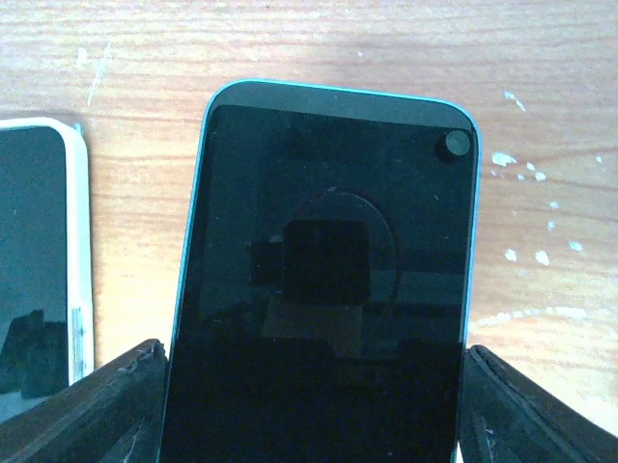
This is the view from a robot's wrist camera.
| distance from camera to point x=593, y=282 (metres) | 0.151 |
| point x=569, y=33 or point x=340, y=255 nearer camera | point x=340, y=255 |
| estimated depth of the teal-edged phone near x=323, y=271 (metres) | 0.091 |
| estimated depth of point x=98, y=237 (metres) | 0.172 |
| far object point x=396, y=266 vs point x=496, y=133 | point x=496, y=133 |
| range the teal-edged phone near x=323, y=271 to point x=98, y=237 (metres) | 0.129 |
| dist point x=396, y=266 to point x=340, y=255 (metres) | 0.014 |
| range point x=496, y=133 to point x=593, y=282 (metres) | 0.072 |
